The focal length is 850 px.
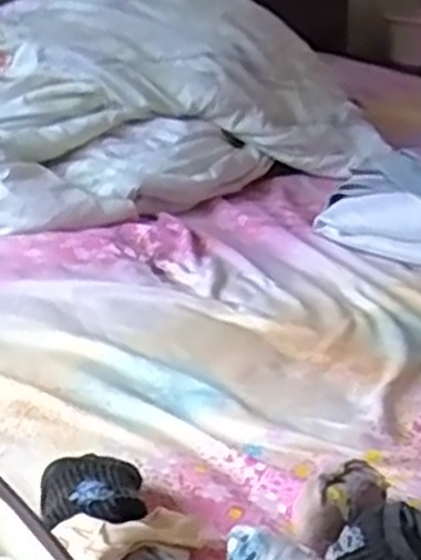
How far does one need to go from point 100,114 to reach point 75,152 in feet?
0.229

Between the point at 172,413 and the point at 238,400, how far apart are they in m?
0.064

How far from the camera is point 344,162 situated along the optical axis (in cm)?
138.5

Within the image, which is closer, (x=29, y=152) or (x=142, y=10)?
(x=29, y=152)

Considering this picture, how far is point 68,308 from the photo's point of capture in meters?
0.883

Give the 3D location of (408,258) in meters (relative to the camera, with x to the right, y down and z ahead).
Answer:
(0.240, -0.025, 1.054)

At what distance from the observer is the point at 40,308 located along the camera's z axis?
880 millimetres

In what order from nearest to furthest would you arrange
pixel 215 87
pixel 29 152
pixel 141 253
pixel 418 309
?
pixel 418 309 < pixel 141 253 < pixel 29 152 < pixel 215 87

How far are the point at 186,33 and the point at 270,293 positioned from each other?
641mm

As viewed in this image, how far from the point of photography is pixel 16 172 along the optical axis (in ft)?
3.665

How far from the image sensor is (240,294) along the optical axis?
94.1 cm

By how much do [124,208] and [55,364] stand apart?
0.398 meters

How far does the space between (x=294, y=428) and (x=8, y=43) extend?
2.851 feet

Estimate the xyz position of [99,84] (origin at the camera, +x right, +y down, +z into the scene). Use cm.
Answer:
(-16.5, -28.7, 128.0)

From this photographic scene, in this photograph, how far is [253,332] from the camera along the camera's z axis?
85.8cm

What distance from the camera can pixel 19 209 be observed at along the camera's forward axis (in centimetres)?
108.4

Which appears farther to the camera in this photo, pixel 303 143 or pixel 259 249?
pixel 303 143

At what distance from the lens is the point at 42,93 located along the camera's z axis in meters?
1.246

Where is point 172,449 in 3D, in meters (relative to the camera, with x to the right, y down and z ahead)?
(-0.030, 0.132, 0.652)

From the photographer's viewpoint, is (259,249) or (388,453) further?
(259,249)

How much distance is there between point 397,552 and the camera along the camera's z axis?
1.600ft

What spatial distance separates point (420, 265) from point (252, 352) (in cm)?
32.5

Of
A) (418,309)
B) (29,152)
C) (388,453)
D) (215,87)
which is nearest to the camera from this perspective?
(388,453)
